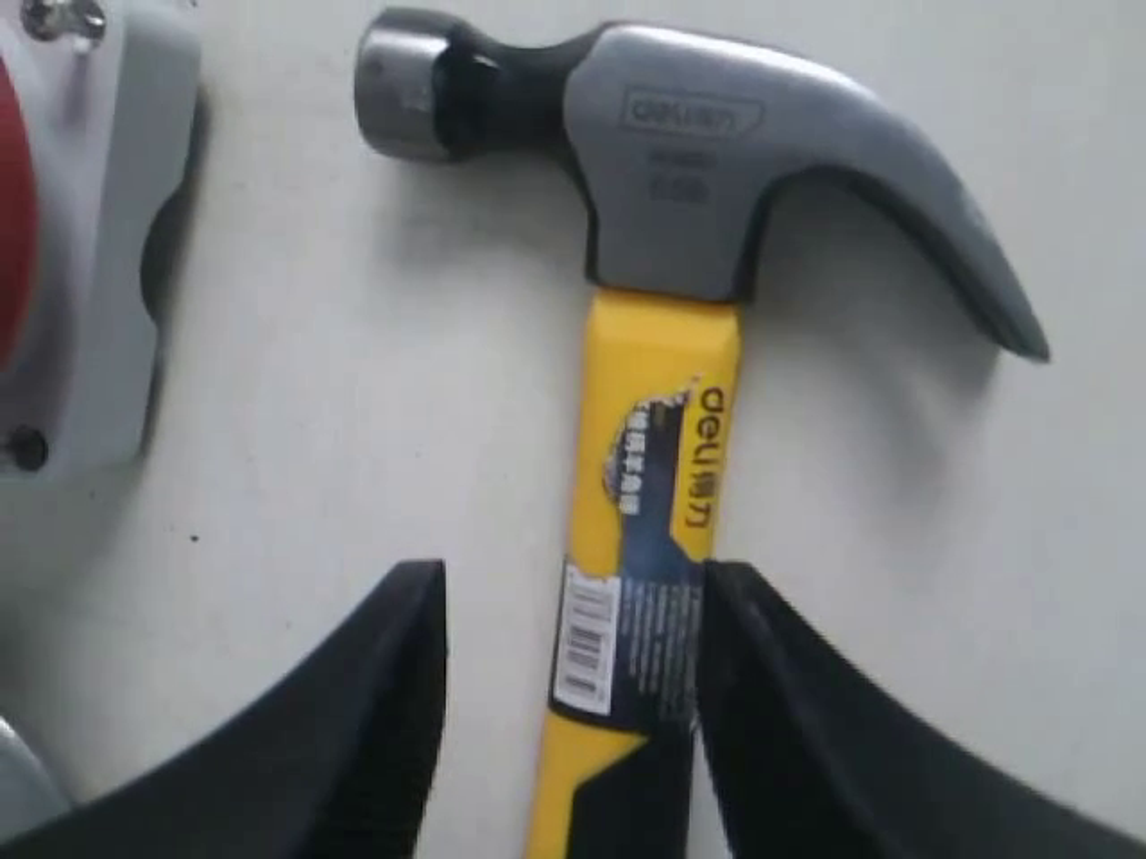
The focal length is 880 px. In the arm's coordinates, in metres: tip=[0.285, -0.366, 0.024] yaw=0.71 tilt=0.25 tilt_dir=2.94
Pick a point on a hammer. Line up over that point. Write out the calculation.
Hammer: pixel (658, 439)
Going straight down, the gripper lands at: (597, 577)
Gap right in the image ~ 0.010 m
Gap up in the image ~ 0.022 m
Image right, in the arm's axes = (cos(yaw), sin(yaw)) = (cos(0.71), sin(0.71)) = (0.758, 0.652)
Image up, in the arm's axes = (-sin(yaw), cos(yaw)) = (-0.652, 0.758)
Move = gap right * image right + gap up * image up = 0.010 * (0.758, 0.652) + 0.022 * (-0.652, 0.758) = (-0.007, 0.023) m
Target = tip + move = (0.285, -0.366) + (-0.007, 0.023) = (0.278, -0.343) m
Length of the move = sqrt((-0.007)**2 + 0.023**2) = 0.024 m
Lined up already (within 0.02 m)? 0.024 >= 0.02, so no
